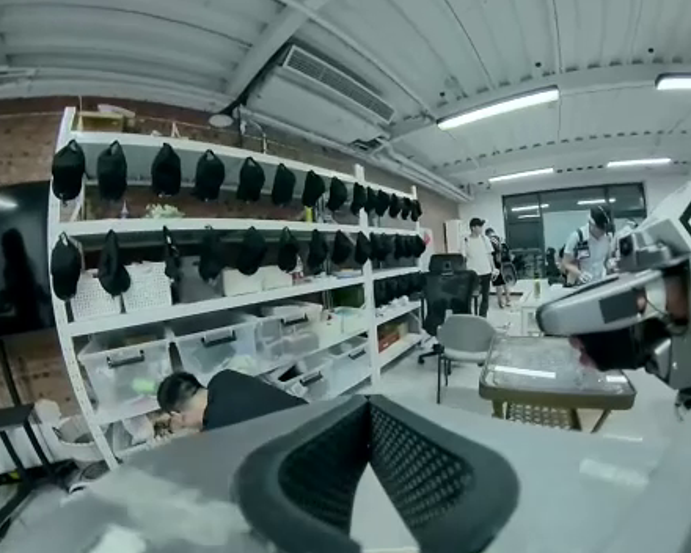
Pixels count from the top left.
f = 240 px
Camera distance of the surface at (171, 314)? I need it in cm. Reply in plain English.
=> Along the camera's viewing axis, the surface at (171, 314) is 98.0 cm out.
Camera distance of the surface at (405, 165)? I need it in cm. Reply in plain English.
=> Along the camera's viewing axis, the surface at (405, 165) is 303.8 cm out.
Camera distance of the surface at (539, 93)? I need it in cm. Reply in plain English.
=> Along the camera's viewing axis, the surface at (539, 93) is 126.4 cm out.
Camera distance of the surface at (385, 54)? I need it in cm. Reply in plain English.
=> Along the camera's viewing axis, the surface at (385, 54) is 146.3 cm out.
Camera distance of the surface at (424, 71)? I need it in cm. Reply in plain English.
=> Along the camera's viewing axis, the surface at (424, 71) is 163.6 cm out.
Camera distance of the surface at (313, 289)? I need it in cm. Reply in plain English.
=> Along the camera's viewing axis, the surface at (313, 289) is 158.9 cm out.
